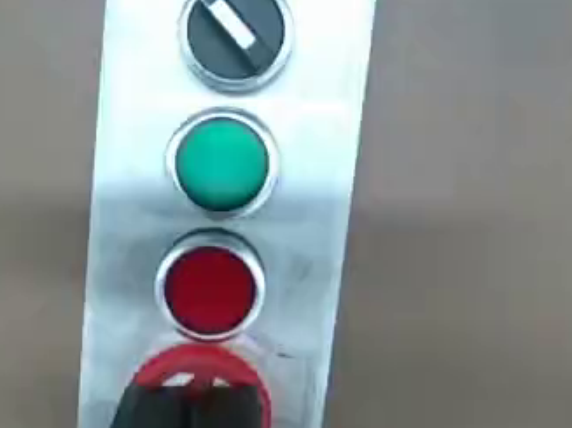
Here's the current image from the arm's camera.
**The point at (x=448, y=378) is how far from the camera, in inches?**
10.4 in

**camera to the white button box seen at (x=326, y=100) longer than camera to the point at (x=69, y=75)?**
no

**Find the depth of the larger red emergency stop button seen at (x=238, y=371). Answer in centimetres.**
17.4 cm

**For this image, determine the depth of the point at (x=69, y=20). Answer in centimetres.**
23.9 cm

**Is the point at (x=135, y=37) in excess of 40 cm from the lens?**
no

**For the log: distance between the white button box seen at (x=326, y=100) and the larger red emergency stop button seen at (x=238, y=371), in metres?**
0.075 m

